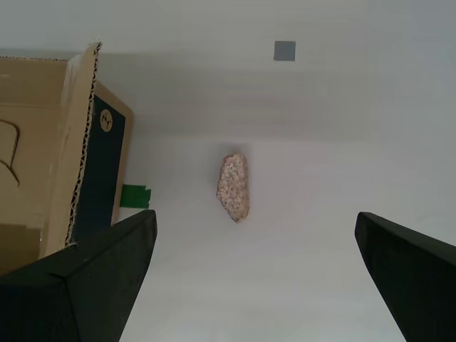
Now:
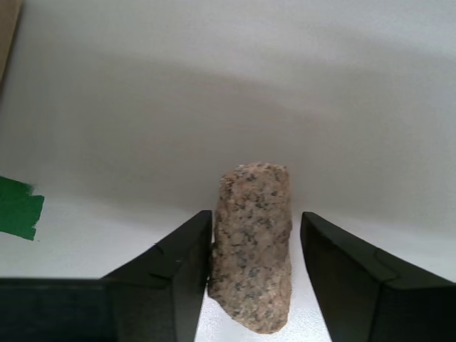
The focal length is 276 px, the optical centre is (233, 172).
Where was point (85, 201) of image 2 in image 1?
[168, 188]
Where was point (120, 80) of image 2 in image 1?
[176, 138]
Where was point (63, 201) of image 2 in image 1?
[158, 190]
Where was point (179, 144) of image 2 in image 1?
[203, 158]
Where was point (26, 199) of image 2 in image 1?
[143, 192]
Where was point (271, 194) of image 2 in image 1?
[238, 162]
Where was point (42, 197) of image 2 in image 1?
[150, 190]
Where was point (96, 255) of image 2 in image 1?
[175, 210]
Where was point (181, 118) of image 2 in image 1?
[202, 148]
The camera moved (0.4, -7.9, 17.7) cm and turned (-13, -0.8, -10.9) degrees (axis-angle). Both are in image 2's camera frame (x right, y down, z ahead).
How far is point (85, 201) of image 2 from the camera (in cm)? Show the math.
In image 1: (168, 188)
Lens distortion: small
Corrected for the turn = (168, 188) rotated by (13, 0.8, 10.9) degrees = (175, 113)
Disparity in x = 175 - 85 = 90 px
Pixels from centre = 175 - 233 = -58 px
Depth = (focal length · move right - pixels from centre · move ahead) / disparity = (276 · 0.4 - (-58) · 17.7) / 90 = (110.4 - (-1026.6)) / 90 = 1137 / 90 = 12.6 cm
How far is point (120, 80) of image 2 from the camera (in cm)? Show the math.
In image 1: (176, 138)
Lens distortion: small
Corrected for the turn = (176, 138) rotated by (13, 0.8, 10.9) degrees = (191, 61)
Disparity in x = 191 - 120 = 71 px
Pixels from centre = 191 - 233 = -42 px
Depth = (focal length · move right - pixels from centre · move ahead) / disparity = (276 · 0.4 - (-42) · 17.7) / 71 = (110.4 - (-743.4)) / 71 = 853.8 / 71 = 12.0 cm
